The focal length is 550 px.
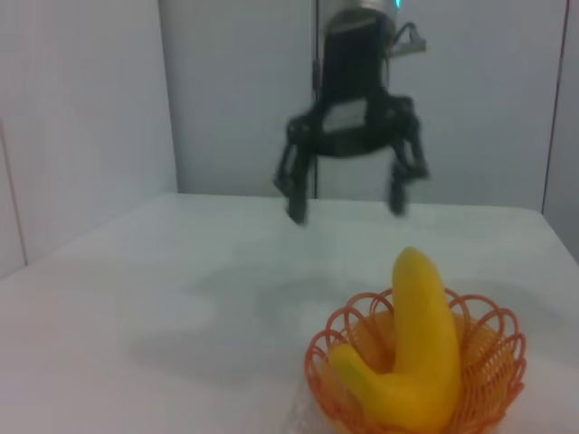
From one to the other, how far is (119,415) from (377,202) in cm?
56.6

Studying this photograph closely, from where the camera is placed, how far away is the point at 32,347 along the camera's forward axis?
0.448 metres

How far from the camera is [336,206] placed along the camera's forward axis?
0.827 meters

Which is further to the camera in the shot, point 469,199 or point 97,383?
point 469,199

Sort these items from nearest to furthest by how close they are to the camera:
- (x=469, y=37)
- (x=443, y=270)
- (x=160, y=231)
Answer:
(x=443, y=270) < (x=160, y=231) < (x=469, y=37)

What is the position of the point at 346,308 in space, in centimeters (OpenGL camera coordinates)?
(4.6, -6.4, -39.6)

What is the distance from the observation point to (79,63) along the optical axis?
0.686 meters

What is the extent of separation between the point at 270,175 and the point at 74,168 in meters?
0.325

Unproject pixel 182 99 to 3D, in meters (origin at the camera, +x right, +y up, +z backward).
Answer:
(-0.166, 0.197, -0.906)

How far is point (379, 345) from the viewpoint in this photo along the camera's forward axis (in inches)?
15.65

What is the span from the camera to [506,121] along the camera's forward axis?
2.860 ft

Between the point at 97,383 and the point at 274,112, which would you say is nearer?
the point at 97,383

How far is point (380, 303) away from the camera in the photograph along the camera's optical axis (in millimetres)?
457

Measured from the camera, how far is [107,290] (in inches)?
21.75

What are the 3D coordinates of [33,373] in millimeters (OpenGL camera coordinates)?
(-185, -114, -411)

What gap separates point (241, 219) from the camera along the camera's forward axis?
2.550 feet

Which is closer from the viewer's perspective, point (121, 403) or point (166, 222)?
point (121, 403)

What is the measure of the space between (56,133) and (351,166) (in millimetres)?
435

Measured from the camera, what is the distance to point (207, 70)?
34.67 inches

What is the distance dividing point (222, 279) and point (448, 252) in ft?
0.853

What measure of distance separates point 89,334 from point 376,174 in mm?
537

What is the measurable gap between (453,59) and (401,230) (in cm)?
31.8

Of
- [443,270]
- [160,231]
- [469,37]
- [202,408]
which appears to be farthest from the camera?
[469,37]
